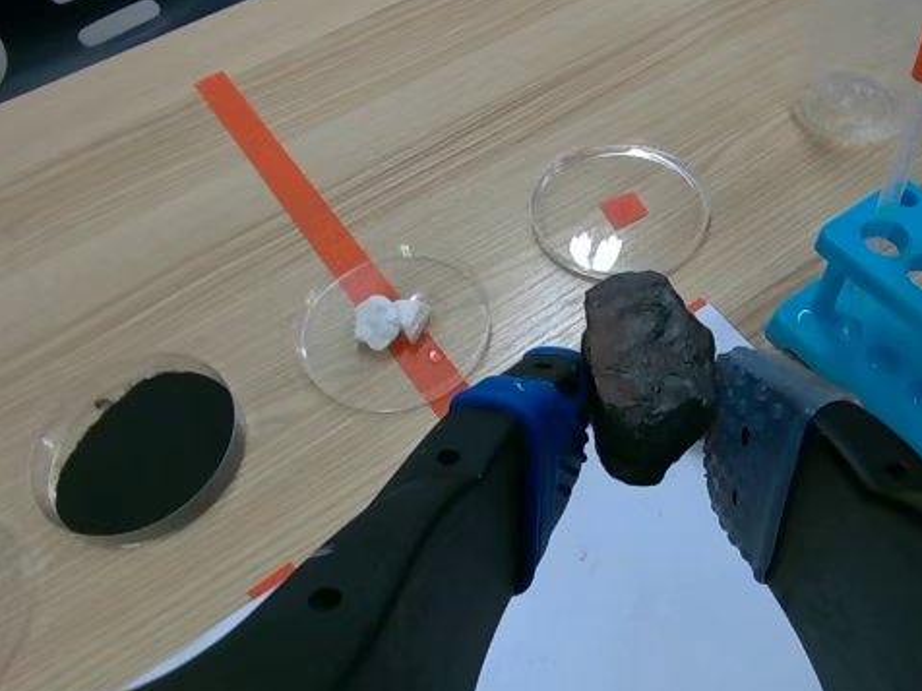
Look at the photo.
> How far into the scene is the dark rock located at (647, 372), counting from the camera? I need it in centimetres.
14.0cm
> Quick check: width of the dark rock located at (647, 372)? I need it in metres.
0.024m
